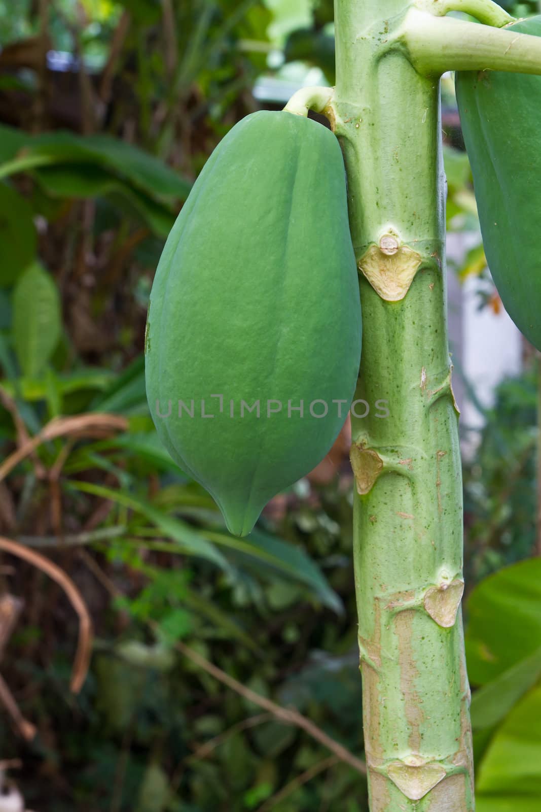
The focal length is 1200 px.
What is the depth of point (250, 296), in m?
0.60
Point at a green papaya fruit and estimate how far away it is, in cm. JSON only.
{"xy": [255, 316], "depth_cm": 60.2}
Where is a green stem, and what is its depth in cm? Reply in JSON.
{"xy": [309, 101], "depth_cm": 63.2}
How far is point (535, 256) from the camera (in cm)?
61.9
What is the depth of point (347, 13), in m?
0.62
